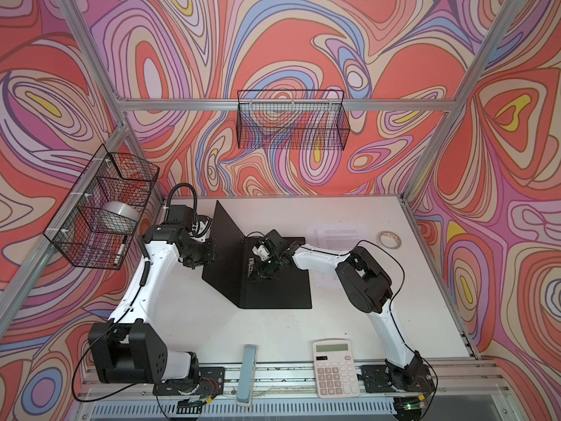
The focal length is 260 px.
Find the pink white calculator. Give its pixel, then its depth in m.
(337, 376), 0.738 m
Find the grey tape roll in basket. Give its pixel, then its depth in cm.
(116, 214), 70.6 cm
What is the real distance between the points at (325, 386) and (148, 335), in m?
0.551
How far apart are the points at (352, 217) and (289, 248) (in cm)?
51.0
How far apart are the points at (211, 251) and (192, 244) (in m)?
0.062
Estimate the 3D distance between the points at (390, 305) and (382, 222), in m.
0.625
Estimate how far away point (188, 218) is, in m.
0.667
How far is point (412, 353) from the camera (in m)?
0.644
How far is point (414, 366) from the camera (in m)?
0.653
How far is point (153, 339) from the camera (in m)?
0.417
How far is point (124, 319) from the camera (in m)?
0.419
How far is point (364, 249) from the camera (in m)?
0.608
